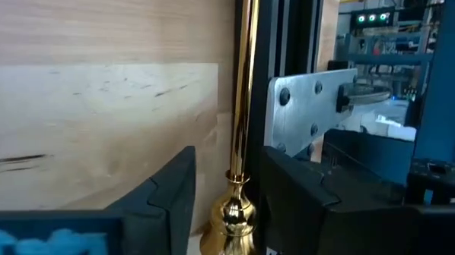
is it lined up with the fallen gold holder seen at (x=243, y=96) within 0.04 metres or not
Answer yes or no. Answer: Yes.
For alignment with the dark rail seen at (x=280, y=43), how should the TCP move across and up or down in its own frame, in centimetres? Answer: Right by 2.6 centimetres / up by 4.6 centimetres.
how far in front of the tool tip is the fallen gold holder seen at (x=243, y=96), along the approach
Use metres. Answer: 0.012 metres.
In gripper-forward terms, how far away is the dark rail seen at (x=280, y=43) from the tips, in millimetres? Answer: 40 millimetres.
